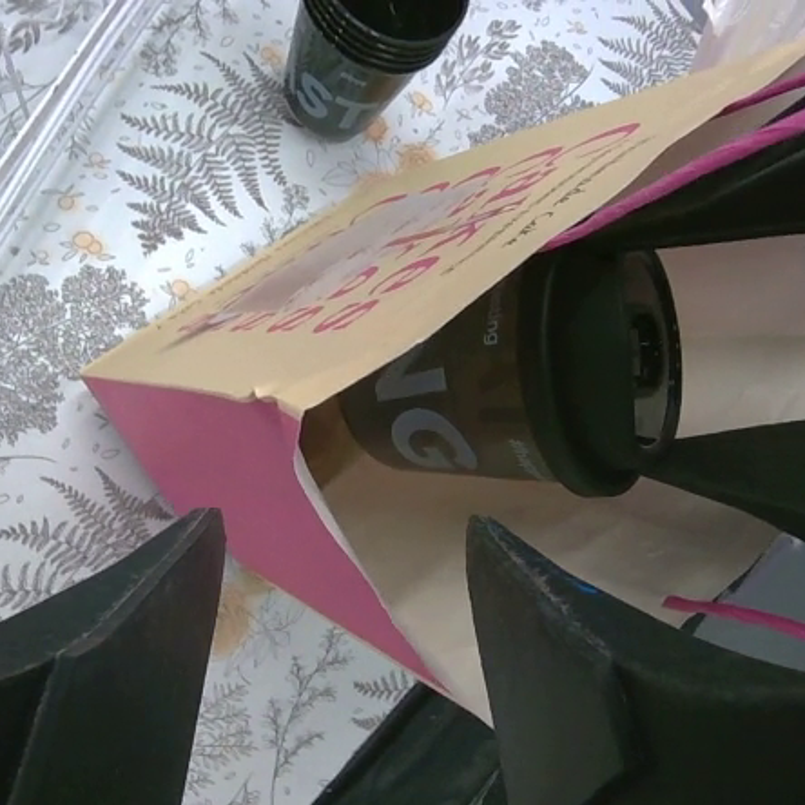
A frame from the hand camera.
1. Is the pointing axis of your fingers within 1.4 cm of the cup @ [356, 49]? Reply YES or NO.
NO.
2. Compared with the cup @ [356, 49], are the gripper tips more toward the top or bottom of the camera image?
The gripper tips are closer to the bottom edge than the cup @ [356, 49].
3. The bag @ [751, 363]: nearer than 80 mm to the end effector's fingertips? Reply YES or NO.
NO.
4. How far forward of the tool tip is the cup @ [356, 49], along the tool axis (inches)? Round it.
12 in ahead.
